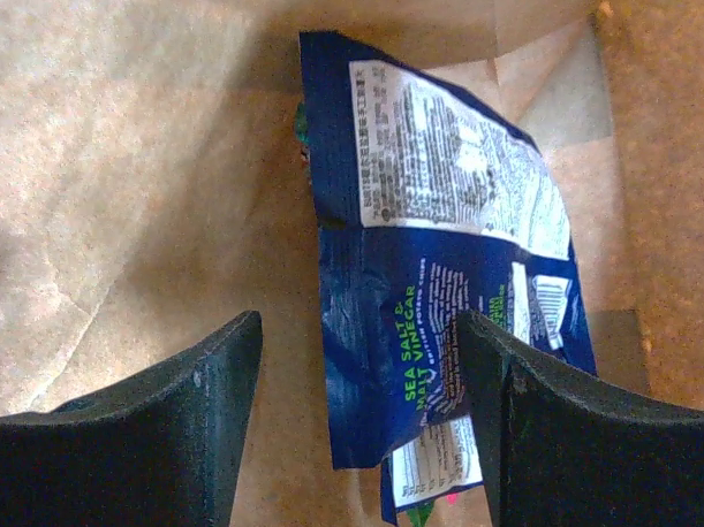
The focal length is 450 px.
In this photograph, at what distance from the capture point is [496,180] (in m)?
0.175

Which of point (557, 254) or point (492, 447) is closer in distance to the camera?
point (492, 447)

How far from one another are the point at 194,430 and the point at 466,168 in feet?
0.402

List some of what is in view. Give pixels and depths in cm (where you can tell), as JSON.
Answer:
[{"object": "dark blue packet", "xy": [424, 277], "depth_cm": 14.4}, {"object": "paper bag", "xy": [137, 161]}]

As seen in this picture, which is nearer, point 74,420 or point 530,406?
point 74,420

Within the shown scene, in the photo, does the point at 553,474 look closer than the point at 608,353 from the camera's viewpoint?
Yes

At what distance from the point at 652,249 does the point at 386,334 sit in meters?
0.205

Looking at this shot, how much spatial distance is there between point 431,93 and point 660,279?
19.0 cm

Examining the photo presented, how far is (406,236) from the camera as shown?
0.141 metres

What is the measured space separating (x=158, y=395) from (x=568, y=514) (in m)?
0.072

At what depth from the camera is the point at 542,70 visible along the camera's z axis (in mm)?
275

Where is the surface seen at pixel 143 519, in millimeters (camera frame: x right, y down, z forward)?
(-34, 42, 73)

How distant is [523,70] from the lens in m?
0.278

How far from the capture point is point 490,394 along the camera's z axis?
11.0cm

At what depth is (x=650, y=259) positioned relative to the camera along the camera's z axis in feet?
0.847

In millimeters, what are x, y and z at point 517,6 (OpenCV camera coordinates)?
(74, -115, 199)

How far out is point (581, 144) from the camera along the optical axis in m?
0.275

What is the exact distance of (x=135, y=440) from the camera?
0.067m
